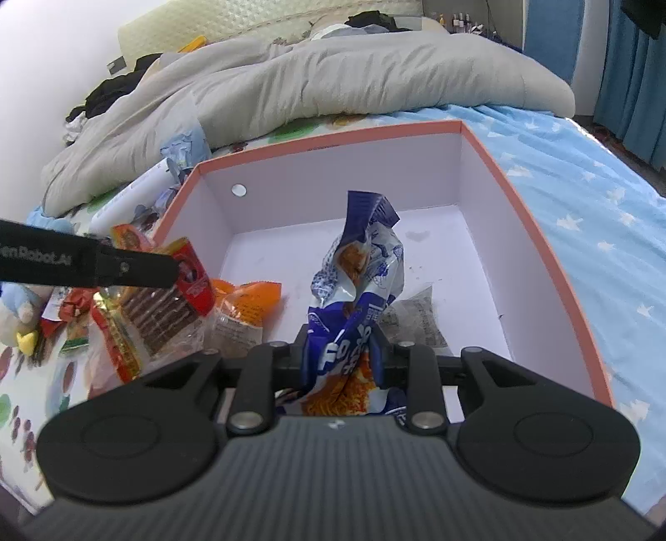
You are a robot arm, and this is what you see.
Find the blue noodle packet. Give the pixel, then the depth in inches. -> (366, 258), 5.5 inches
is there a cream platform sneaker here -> no
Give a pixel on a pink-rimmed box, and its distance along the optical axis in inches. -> (538, 235), 6.6 inches
